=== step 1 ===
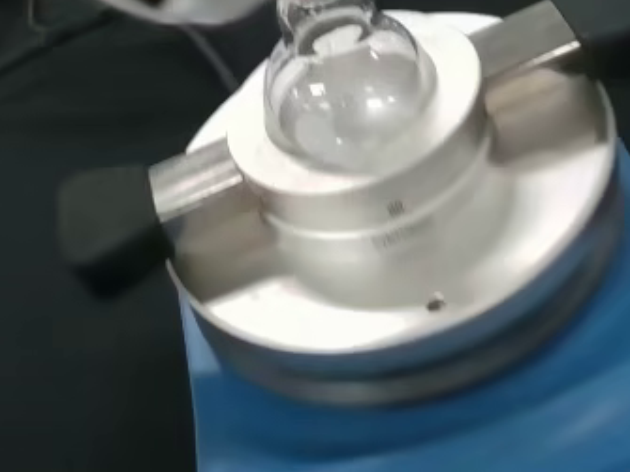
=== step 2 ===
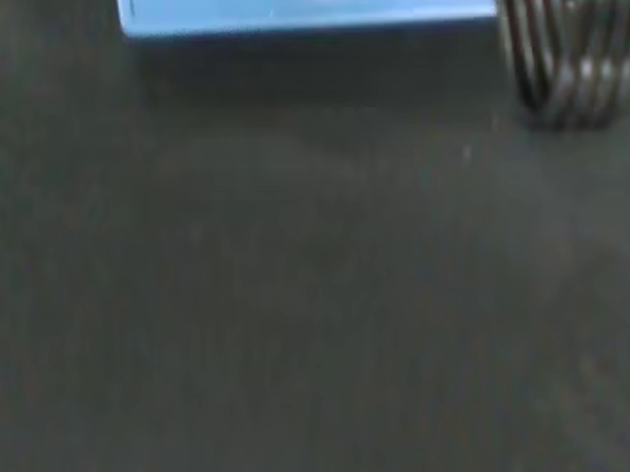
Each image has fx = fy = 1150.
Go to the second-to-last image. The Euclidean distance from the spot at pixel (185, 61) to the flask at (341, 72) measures 281 mm.
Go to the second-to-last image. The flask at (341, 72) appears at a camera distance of 309 mm.
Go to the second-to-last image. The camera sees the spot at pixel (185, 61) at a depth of 577 mm.
